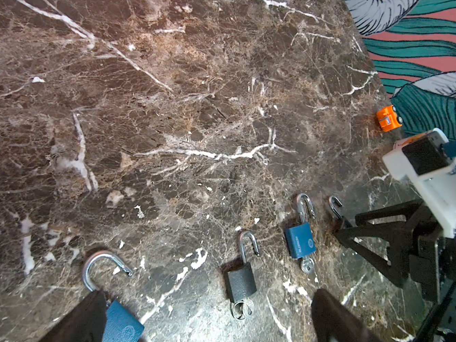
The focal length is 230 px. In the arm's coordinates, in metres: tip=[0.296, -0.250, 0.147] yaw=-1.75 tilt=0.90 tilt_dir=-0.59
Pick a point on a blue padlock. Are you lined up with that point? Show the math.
Blue padlock: pixel (299, 234)
Where the gripper would land, going straight down: (137, 277)
Offset right in the picture ≈ 0.188 m
Offset up in the picture ≈ 0.039 m
Picture right, in the arm's axes = (cos(yaw), sin(yaw)) = (cos(-1.75), sin(-1.75)) = (-0.178, -0.984)
Picture up, in the arm's axes = (-sin(yaw), cos(yaw)) = (0.984, -0.178)
Move = offset right × picture right + offset up × picture up = 0.188 × (-0.178, -0.984) + 0.039 × (0.984, -0.178) = (0.005, -0.192) m
Goal = tip + move = (0.296, -0.250) + (0.005, -0.192) = (0.301, -0.442) m
Length of the move = √(0.005² + (-0.192)²) = 0.192 m
Lined up (within 0.02 m)? 0.192 ≥ 0.02, so no
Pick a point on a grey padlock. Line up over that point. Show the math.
Grey padlock: pixel (239, 277)
Where the gripper would land, going straight down: (137, 277)
Offset right in the picture ≈ 0.100 m
Offset up in the picture ≈ -0.002 m
Picture right, in the arm's axes = (cos(yaw), sin(yaw)) = (cos(-1.75), sin(-1.75)) = (-0.178, -0.984)
Picture up, in the arm's axes = (-sin(yaw), cos(yaw)) = (0.984, -0.178)
Move = offset right × picture right + offset up × picture up = 0.100 × (-0.178, -0.984) + (-0.002) × (0.984, -0.178) = (-0.020, -0.098) m
Goal = tip + move = (0.296, -0.250) + (-0.020, -0.098) = (0.276, -0.348) m
Length of the move = √((-0.020)² + (-0.098)²) = 0.100 m
Already lined up (within 0.02 m)? 0.100 ≥ 0.02, so no
